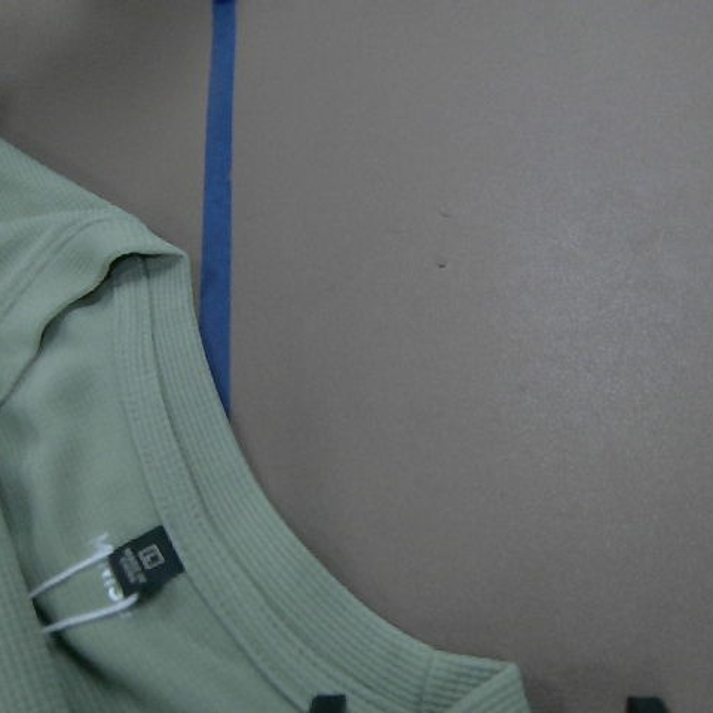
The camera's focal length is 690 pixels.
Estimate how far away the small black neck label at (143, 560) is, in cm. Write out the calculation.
Physical size: about 1.6 cm
Opposite edges: (132, 539), (158, 589)
Size in the image = sqrt((158 - 132)^2 + (589 - 539)^2) = 56 px
Depth = focal length * physical size / size in the image = 690 * 1.6 / 56 = 19.7 cm
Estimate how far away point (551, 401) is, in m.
0.197
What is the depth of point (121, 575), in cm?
17.9
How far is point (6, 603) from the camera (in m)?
0.178
